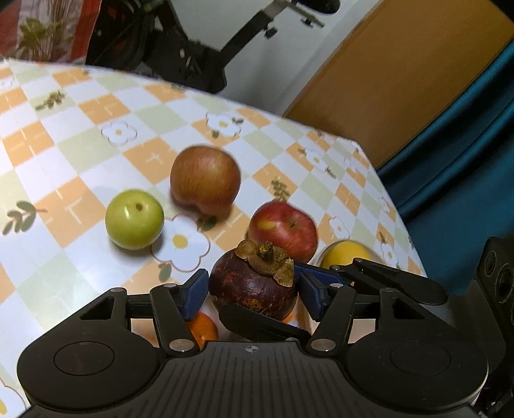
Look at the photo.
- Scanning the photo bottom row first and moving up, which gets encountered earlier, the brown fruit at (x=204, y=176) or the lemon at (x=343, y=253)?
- the lemon
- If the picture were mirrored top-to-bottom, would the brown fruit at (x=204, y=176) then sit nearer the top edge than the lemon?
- no
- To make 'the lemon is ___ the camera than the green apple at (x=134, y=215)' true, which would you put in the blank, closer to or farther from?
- farther from
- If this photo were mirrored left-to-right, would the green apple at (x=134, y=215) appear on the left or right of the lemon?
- right
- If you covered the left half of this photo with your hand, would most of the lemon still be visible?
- yes
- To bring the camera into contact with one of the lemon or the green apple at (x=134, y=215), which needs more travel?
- the lemon
